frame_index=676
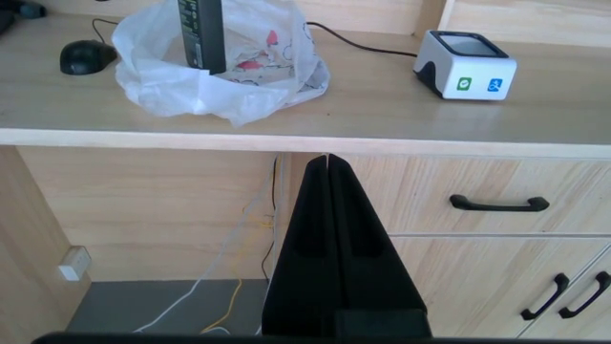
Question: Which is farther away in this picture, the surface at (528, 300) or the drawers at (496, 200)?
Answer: the surface at (528, 300)

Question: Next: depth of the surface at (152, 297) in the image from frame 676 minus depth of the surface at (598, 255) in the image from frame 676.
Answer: 23.1in

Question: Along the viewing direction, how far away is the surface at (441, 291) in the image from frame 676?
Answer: 19.5in

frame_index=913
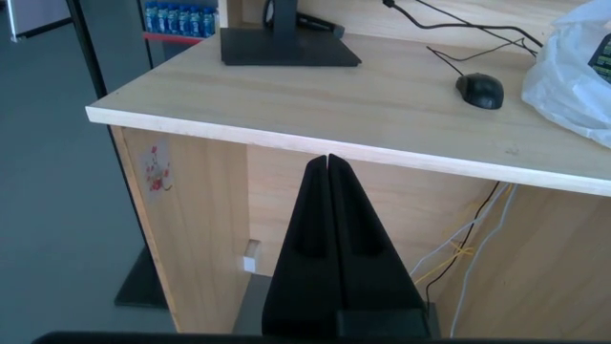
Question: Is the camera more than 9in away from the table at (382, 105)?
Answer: yes

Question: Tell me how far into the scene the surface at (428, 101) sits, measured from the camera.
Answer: 15.1in

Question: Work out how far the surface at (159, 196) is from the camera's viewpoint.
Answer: 16.7in

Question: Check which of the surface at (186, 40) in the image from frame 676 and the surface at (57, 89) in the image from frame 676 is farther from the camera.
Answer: the surface at (186, 40) in the image from frame 676

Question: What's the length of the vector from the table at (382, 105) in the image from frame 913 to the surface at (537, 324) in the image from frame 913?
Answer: 24.5in

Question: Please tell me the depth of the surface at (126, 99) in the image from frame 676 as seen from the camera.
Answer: 13.3in

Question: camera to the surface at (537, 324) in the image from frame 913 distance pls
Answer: 24.9in

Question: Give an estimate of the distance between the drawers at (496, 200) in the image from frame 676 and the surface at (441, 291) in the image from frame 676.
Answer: 8.0in

